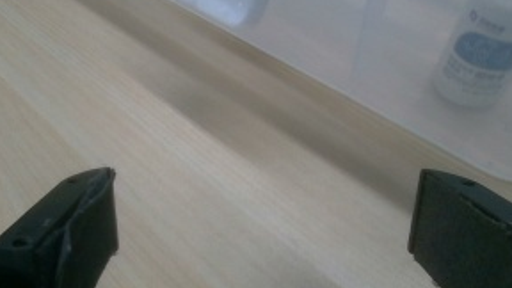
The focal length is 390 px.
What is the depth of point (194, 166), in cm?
17.1
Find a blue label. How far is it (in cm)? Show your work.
Position in the image: (489, 50)
Edge pixels: (484, 69), (491, 37)
Size in the image = √((491 − 484)² + (69 − 37)²) = 33 px
Actual size ≈ 1.3 cm
Depth = focal length × actual size ÷ size in the image = 390 × 1.3 ÷ 33 = 15.4 cm
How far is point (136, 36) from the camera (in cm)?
22.2
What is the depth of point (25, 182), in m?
0.176
